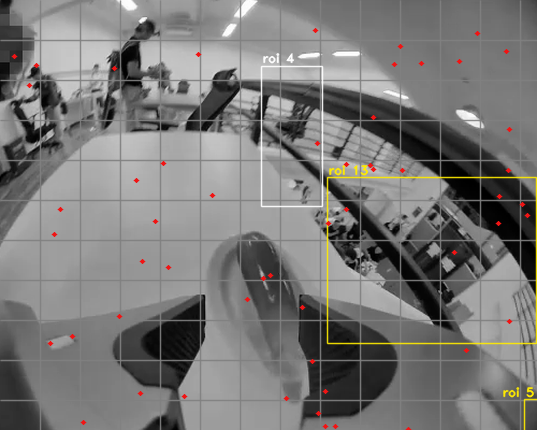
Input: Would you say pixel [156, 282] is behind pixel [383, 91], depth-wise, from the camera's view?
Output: No
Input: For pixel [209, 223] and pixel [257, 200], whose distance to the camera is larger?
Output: Pixel [257, 200]
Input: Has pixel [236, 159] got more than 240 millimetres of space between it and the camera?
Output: Yes
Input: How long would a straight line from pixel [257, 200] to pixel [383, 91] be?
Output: 5666 millimetres
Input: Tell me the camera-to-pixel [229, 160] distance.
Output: 432 millimetres
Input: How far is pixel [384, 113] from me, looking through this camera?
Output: 262 millimetres
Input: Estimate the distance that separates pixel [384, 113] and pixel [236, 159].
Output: 376 millimetres
